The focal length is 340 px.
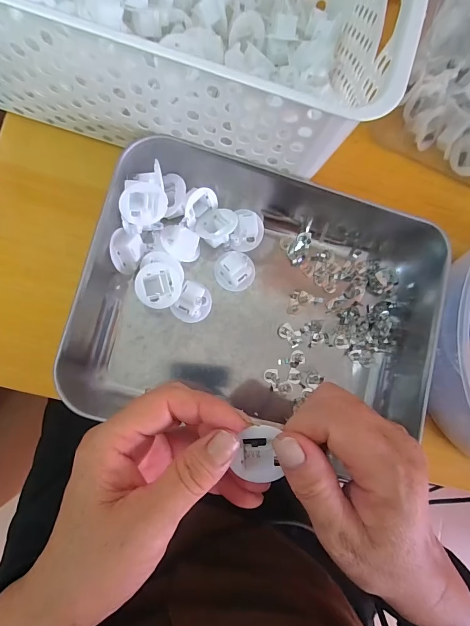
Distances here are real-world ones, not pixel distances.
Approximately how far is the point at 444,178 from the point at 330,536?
0.312 m

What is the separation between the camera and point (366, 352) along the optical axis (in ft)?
0.944

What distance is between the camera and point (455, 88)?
0.322 metres

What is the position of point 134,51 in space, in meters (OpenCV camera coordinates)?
(-0.052, -0.131, 0.187)

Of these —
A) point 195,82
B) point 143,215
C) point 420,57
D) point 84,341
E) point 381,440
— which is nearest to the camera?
point 381,440

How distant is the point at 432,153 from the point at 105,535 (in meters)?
0.386

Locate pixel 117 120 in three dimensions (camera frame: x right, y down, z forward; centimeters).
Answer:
(-8.1, -12.9, 24.4)

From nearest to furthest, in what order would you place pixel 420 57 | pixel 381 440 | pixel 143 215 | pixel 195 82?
pixel 381 440, pixel 195 82, pixel 143 215, pixel 420 57

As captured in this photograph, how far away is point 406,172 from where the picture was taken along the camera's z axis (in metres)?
0.327

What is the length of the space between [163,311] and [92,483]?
0.495 ft

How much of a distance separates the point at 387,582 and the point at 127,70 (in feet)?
0.961

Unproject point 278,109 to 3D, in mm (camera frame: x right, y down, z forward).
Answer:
(23, -110, 202)

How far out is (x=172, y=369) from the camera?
0.259 m

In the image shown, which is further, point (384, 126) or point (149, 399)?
point (384, 126)

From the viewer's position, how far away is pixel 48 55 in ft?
0.666

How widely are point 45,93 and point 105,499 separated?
25.6cm

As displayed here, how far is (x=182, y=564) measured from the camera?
21.3cm

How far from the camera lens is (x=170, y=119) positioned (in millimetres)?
232

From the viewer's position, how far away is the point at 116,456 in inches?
5.64

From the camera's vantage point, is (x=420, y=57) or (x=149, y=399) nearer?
(x=149, y=399)

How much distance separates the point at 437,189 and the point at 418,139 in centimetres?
4.8

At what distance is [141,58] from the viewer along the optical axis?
0.191m
